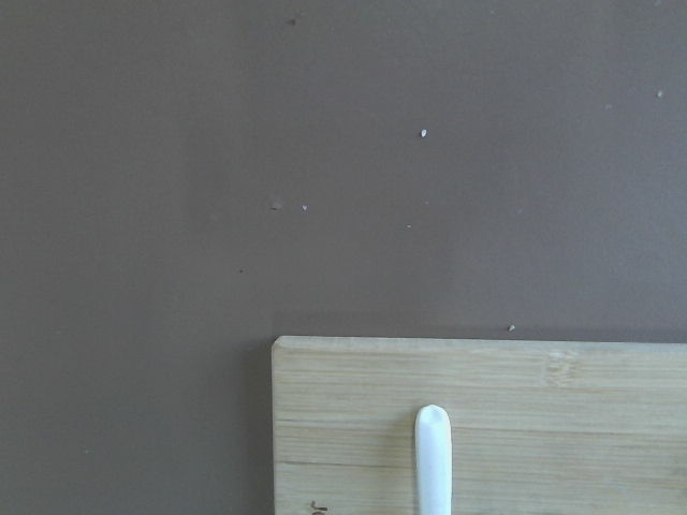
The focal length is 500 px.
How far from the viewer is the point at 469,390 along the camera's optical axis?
0.816ft

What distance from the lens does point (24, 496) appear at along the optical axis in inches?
11.68

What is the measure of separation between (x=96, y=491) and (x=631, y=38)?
381 millimetres

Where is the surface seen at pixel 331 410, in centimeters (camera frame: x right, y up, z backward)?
(-0.7, -8.0, -25.6)

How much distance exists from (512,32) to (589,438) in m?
0.205

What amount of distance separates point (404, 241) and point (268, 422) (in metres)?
0.125

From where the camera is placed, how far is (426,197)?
257 millimetres

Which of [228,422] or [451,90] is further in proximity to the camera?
[228,422]

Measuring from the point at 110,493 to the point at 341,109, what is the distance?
0.257 metres

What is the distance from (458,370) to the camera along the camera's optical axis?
248 millimetres

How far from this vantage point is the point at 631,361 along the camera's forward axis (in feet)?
0.789

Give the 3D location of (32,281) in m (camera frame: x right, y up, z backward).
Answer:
(-0.178, -0.015, -0.282)

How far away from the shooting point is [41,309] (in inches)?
11.15

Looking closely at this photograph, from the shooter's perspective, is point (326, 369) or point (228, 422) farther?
point (228, 422)

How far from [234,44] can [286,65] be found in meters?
0.029

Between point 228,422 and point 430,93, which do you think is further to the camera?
point 228,422

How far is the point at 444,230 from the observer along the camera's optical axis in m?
0.258

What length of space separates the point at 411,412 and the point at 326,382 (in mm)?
46

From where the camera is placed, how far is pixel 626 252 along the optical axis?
25.1 cm

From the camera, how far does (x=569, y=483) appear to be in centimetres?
24.9

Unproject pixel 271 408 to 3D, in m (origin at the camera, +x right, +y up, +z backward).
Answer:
(-0.041, -0.085, -0.276)
